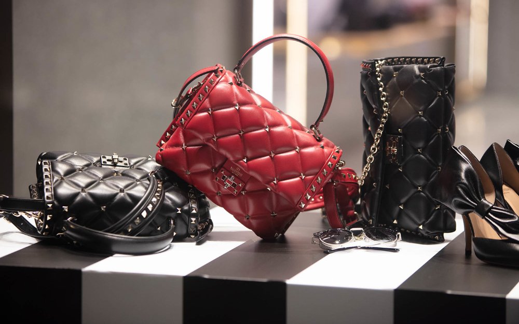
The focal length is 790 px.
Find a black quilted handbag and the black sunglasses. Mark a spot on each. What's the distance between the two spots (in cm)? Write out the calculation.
Black quilted handbag: at (406, 142), depth ≈ 131.7 cm
Black sunglasses: at (357, 239), depth ≈ 131.0 cm
Difference in the image plane ≈ 18.1 cm
Depth difference = 131.7 - 131.0 = 0.7 cm
Total distance = √(difference in the image plane² + depth difference²) = √(18.1² + 0.7²) = 18.1 cm
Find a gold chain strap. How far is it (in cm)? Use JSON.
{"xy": [380, 126], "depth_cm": 133.1}
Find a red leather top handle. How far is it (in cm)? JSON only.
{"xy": [316, 51], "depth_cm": 135.8}
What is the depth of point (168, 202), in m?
1.303
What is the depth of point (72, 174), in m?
1.296
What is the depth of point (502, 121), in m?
1.761
